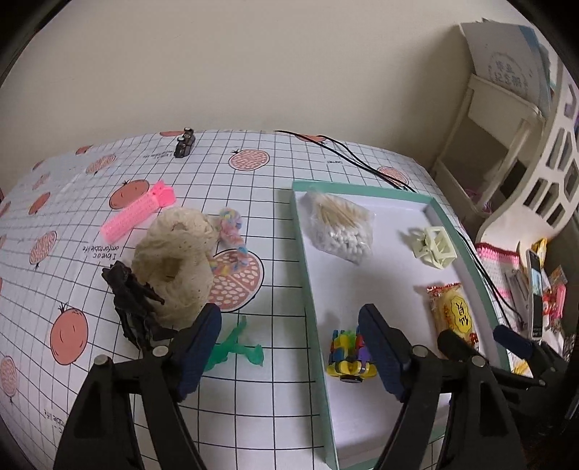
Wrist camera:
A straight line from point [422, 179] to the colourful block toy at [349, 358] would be 40.6 cm long.
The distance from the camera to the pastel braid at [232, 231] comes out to 18.8 cm.
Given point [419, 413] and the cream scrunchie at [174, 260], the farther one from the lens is the cream scrunchie at [174, 260].
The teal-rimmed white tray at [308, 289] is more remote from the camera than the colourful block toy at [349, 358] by 3.7 cm.
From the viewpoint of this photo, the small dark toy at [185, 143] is 31.0 cm away.
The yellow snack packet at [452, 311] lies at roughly 17.6 cm from the camera.
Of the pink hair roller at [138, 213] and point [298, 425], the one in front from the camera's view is point [298, 425].
